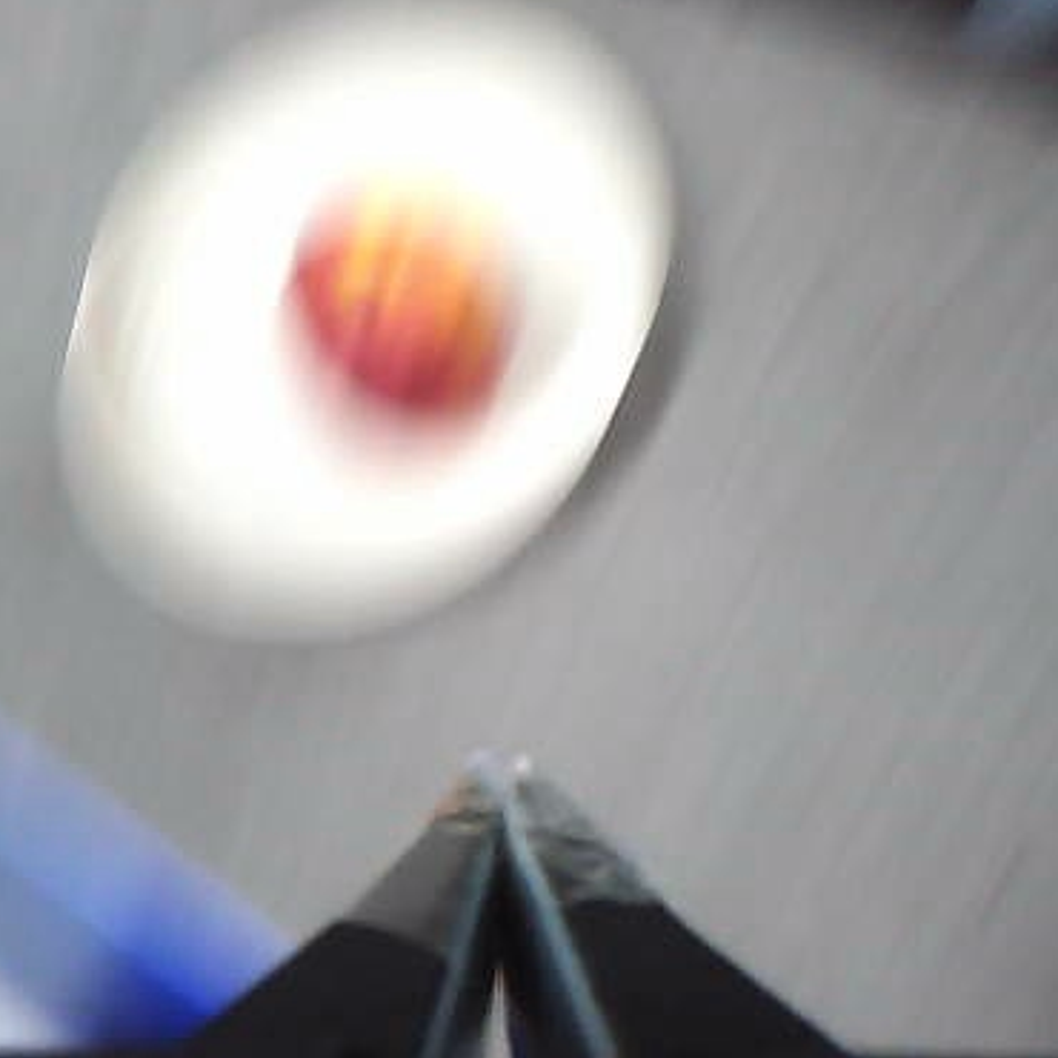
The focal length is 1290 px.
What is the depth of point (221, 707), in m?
0.418
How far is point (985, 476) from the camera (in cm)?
41.3
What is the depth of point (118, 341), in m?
0.491
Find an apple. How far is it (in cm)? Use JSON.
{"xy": [401, 304], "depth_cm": 40.4}
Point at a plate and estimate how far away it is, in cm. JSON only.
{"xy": [250, 484], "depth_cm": 45.2}
